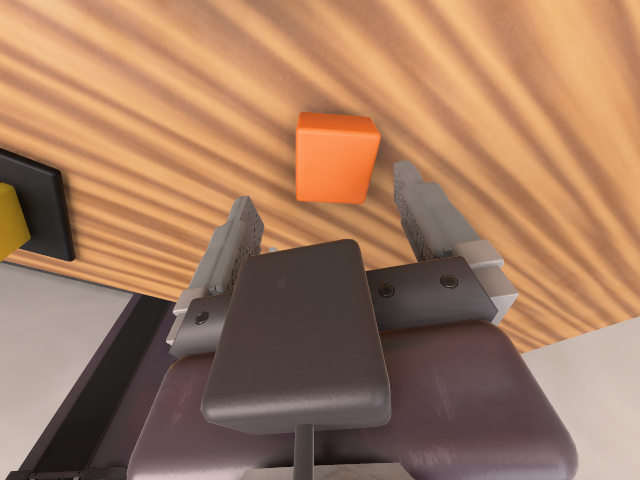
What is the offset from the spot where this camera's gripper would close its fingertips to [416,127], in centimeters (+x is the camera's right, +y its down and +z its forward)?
(6.7, -5.1, 0.6)

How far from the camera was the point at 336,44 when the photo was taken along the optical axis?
0.129m

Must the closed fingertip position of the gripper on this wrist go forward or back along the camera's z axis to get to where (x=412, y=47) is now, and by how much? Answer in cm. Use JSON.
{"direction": "back", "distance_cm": 2.5}

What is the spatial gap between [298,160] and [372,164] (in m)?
0.046

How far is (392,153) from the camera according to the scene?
6.85 inches

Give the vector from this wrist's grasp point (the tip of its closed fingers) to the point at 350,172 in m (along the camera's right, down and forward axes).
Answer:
(0.018, -0.014, -0.009)

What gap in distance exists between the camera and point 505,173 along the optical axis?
7.39 inches

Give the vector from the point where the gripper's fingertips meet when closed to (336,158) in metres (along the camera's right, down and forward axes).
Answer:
(0.008, -0.021, -0.016)

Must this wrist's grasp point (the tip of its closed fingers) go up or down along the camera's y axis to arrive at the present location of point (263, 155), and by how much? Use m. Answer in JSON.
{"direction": "up", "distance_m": 0.035}

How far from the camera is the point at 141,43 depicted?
12.7cm

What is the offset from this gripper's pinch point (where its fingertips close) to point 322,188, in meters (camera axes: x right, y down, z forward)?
(0.000, -0.006, -0.002)

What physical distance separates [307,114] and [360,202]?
0.068 meters

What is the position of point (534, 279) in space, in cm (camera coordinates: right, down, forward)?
(27.6, 5.1, 29.3)

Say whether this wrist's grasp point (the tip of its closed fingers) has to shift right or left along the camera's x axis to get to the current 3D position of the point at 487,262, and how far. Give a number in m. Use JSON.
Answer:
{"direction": "right", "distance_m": 0.054}

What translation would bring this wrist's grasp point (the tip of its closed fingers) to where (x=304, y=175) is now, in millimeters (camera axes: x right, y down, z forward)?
(-12, -12, -9)

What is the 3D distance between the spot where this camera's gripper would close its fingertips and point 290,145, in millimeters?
49

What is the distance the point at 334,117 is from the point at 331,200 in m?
0.053

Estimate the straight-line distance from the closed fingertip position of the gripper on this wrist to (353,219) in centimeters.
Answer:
7.0

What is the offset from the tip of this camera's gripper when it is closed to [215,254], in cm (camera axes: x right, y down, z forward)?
(-5.4, 3.6, -4.2)

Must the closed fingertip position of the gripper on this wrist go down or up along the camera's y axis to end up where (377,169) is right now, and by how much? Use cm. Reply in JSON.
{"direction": "up", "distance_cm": 2.7}
